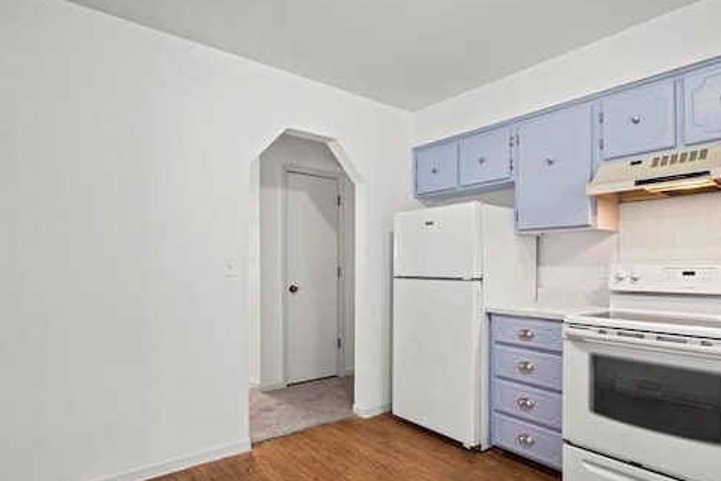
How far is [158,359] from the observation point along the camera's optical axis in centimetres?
246

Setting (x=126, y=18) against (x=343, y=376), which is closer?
(x=126, y=18)

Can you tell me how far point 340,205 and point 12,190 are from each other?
9.97 feet

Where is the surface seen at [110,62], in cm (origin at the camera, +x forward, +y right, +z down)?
(240, -132, -93)

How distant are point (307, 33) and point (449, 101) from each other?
141cm

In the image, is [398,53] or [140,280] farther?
[398,53]

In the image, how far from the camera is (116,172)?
7.79 ft

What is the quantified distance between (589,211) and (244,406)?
238 centimetres

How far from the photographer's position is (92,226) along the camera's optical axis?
2288 millimetres

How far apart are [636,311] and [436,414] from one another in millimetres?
1357

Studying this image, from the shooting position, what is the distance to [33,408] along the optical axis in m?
2.08

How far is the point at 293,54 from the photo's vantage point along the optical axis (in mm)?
2861

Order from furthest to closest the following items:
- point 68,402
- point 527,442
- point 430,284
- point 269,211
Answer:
point 269,211
point 430,284
point 527,442
point 68,402

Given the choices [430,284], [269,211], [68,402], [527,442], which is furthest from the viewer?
[269,211]

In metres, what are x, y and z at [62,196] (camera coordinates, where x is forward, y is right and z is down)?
(2.21, -1.48, -0.22)

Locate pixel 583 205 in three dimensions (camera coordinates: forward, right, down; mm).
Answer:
(2685, 1285, -198)

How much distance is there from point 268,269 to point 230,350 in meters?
1.58

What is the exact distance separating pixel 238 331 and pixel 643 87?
2655 millimetres

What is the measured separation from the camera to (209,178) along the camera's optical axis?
2706 millimetres

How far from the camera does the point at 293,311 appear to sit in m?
4.38

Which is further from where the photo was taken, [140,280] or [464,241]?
[464,241]

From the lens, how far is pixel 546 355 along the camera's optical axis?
2.60 m

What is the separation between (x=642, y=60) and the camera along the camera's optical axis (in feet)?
8.37
